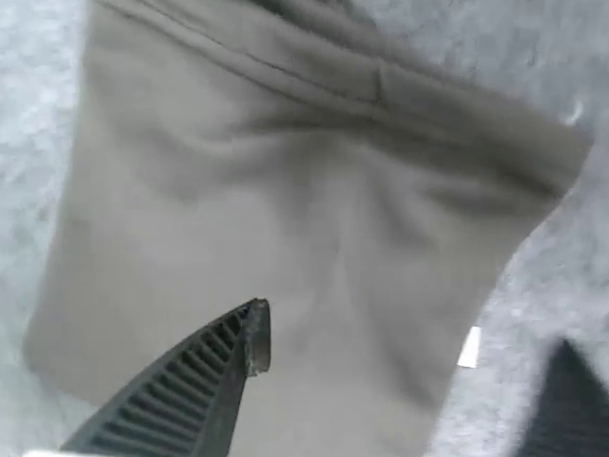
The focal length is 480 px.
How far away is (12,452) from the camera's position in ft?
0.75

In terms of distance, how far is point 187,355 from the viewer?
0.10m

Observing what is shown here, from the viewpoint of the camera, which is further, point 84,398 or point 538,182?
point 84,398

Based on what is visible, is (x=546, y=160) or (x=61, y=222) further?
(x=61, y=222)

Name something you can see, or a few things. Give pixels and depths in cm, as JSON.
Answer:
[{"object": "small white tag", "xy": [468, 345], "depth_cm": 18.2}]

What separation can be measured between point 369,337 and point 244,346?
0.08 metres

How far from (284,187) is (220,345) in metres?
0.08

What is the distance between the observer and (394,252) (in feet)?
0.59

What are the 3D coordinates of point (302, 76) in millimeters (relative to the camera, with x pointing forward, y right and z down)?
(171, -1, -54)

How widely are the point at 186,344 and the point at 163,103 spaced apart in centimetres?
10.6

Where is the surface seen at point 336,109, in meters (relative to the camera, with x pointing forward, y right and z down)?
(0.171, 0.012, -0.042)

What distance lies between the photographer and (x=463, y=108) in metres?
0.16

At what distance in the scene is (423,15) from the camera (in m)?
0.16

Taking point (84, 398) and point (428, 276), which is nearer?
point (428, 276)

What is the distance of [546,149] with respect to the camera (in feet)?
0.53

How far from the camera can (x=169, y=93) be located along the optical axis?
180 millimetres

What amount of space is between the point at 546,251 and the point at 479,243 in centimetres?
2.3

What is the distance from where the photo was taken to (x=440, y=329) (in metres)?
0.18
